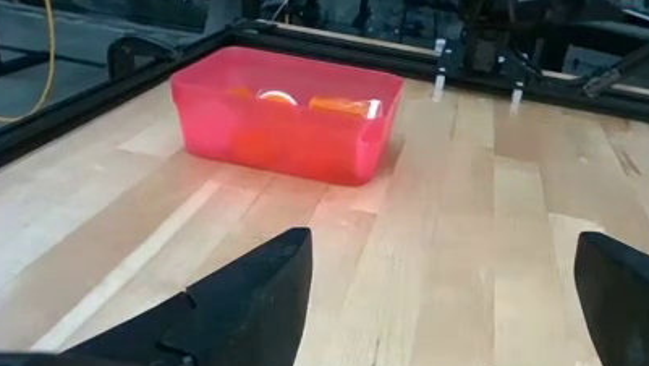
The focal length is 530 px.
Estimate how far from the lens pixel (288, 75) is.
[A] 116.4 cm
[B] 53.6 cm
[B]
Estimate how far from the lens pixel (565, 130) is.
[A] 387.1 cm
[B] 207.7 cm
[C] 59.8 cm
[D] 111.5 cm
[C]
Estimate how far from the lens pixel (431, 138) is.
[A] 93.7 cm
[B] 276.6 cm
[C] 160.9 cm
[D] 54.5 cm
[D]
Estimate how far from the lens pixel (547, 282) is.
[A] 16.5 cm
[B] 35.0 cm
[B]
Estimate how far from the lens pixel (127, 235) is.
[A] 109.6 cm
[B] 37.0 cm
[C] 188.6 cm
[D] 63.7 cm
[B]
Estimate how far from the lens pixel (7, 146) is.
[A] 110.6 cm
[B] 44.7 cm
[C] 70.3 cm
[B]
